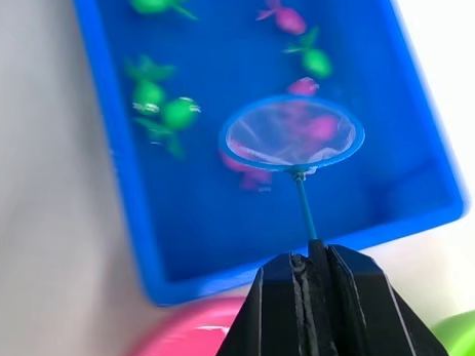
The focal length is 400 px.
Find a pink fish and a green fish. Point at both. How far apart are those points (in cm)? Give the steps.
Pink fish: at (305, 86), depth ~ 28.1 cm
Green fish: at (316, 63), depth ~ 28.6 cm
Difference in the image plane ~ 2.1 cm
Depth difference = 28.6 - 28.1 = 0.5 cm
Total distance = sqrt(difference in the image plane**2 + depth difference**2) = sqrt(2.1**2 + 0.5**2) = 2.2 cm
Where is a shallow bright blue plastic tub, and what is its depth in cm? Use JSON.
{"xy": [401, 162], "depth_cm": 25.8}
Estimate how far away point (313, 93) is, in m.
0.286
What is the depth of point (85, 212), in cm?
22.2
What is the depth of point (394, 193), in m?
0.266
